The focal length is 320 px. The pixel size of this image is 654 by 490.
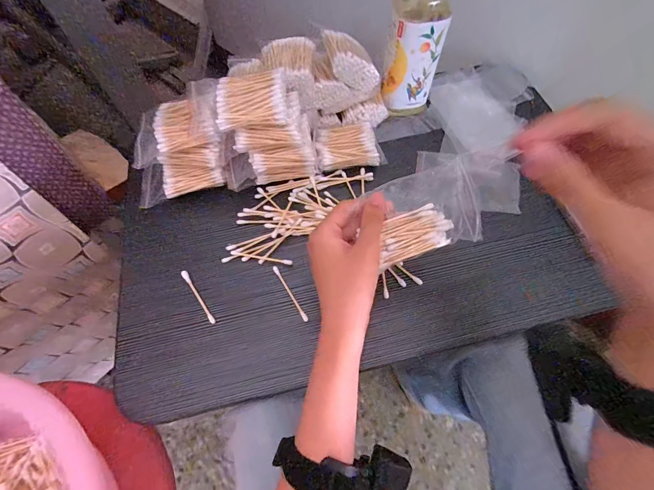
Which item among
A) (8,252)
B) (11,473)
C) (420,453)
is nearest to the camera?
(11,473)

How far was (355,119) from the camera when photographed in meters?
0.415

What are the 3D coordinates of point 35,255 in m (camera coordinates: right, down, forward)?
(-0.375, 0.013, 0.406)

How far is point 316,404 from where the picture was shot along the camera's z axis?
9.35 inches

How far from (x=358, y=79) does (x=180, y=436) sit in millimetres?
790

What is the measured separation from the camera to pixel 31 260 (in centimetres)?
40.6

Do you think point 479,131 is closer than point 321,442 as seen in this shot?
No

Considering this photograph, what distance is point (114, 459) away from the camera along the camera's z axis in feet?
1.035

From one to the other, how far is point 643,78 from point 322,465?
42.9 cm

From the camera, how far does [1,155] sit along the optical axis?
338 mm

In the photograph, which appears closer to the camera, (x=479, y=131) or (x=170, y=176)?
(x=170, y=176)

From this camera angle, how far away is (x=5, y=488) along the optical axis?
28.1 cm

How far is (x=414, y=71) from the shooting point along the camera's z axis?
384 millimetres

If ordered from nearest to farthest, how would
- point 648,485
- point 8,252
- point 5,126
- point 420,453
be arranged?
point 648,485
point 5,126
point 8,252
point 420,453

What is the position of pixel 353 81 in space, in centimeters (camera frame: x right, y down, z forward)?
(3.2, -19.5, 37.7)

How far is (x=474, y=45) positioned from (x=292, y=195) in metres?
0.381

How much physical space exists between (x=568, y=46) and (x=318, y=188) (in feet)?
1.079

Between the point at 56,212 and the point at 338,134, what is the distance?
0.373 metres

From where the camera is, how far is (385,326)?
1.117ft

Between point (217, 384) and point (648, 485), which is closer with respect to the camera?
point (648, 485)

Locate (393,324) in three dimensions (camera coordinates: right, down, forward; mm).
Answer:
(71, 85, 339)

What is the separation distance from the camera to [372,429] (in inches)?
27.61

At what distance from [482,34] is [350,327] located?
0.490 m
